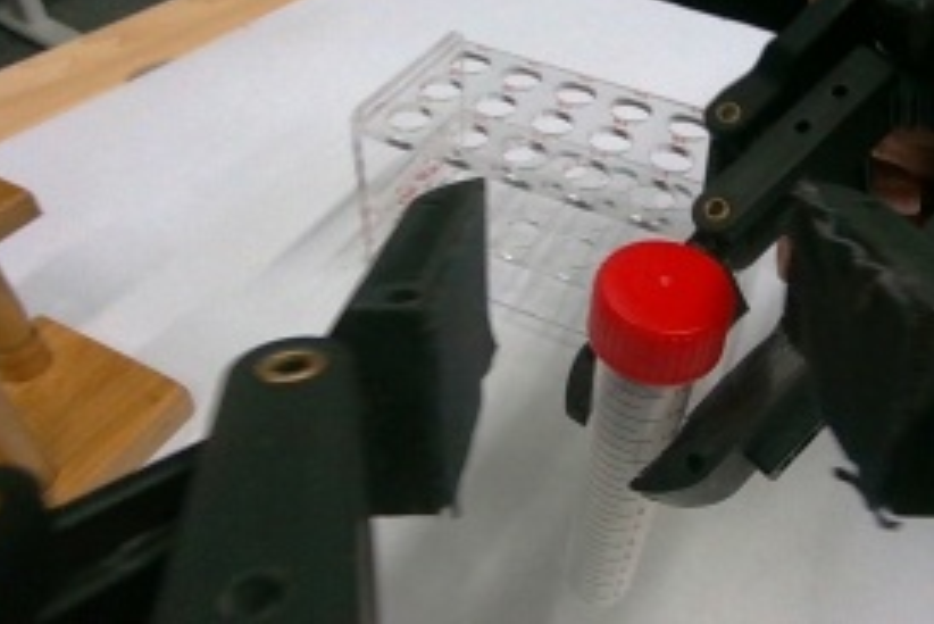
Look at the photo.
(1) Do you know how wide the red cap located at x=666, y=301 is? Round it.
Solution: 2 centimeters.
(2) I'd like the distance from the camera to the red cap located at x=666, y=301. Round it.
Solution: 11 centimeters.
